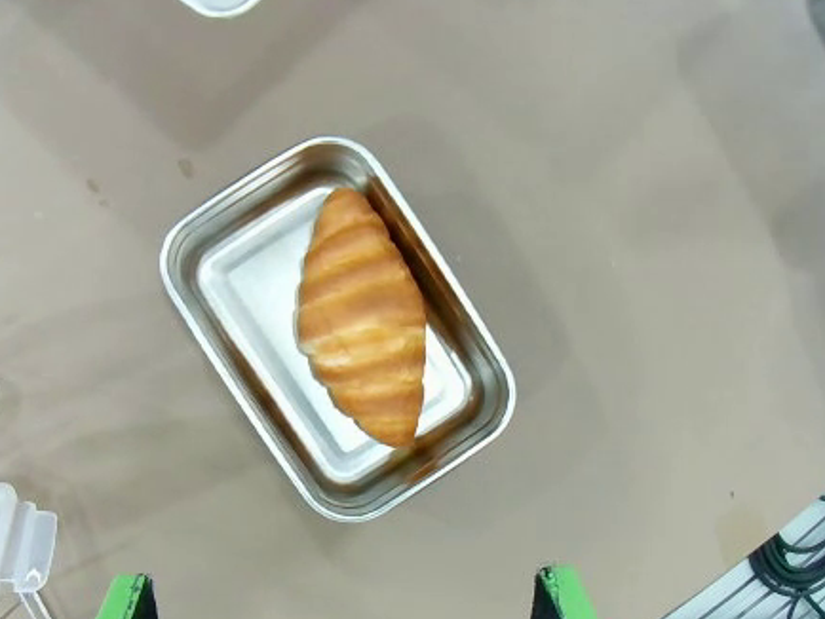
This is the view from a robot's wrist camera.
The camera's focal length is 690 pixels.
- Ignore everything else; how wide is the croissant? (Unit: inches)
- 2.8 inches
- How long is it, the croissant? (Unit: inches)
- 4.7 inches
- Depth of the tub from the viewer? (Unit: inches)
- 14.4 inches
